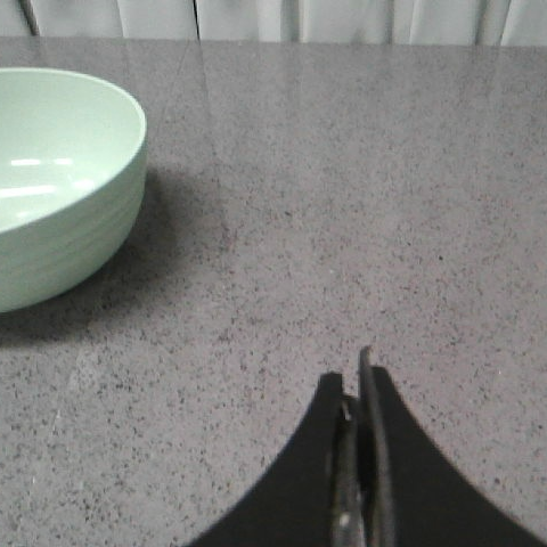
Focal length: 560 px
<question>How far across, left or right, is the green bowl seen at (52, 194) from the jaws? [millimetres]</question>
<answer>left 222</answer>
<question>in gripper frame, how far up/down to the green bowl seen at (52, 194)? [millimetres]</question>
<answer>down 30</answer>
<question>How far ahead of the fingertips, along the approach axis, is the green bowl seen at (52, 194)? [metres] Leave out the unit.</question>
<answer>0.310</answer>
